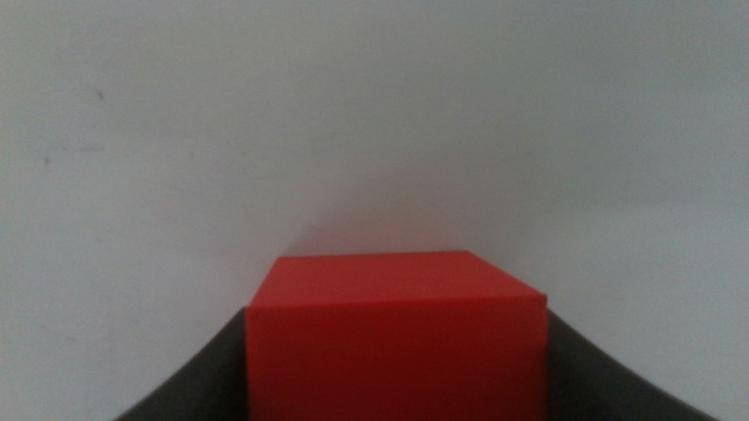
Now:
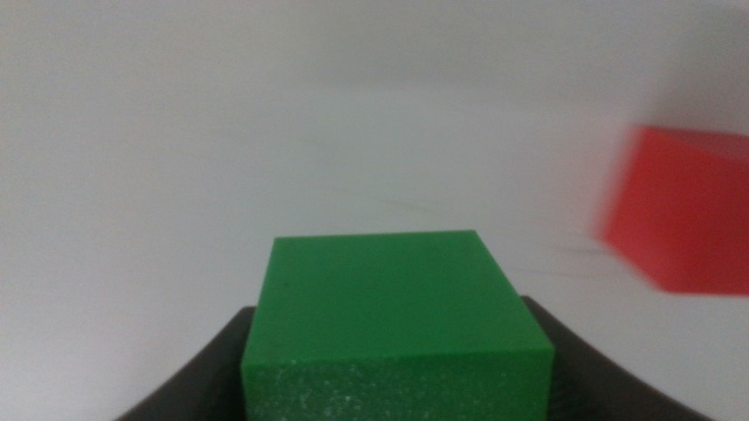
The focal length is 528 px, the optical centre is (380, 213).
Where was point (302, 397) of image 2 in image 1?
moved
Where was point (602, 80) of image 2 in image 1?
[195, 190]
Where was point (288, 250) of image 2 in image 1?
moved
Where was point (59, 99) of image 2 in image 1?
out of view
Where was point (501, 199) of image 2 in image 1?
[71, 396]
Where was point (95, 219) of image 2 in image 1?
out of view
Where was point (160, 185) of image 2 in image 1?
out of view
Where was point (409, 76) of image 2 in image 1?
out of view
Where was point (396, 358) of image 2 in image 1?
moved
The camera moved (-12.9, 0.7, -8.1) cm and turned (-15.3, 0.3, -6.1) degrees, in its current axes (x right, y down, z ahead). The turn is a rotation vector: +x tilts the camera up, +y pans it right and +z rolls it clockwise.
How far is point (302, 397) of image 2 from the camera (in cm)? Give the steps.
Match in image 1: it moved, so can't triangulate
Depth by eye ≈ 8.1 cm
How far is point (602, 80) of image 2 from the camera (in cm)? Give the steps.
Match in image 1: (195, 190)
Lens distortion: small
Without the rotation = (195, 190) rotated by (15.3, -0.3, 6.1) degrees = (193, 22)
Shift in x = 193 − 602 = -409 px
Pixels from centre = 193 − 380 = -187 px
Depth = (focal length × move right − pixels from centre × move ahead) ÷ shift = (528 × (-12.9) − (-187) × (-8.1)) ÷ (-409) = (-6811.2 − 1514.7) ÷ (-409) = -8325.9 ÷ (-409) = 20.4 cm
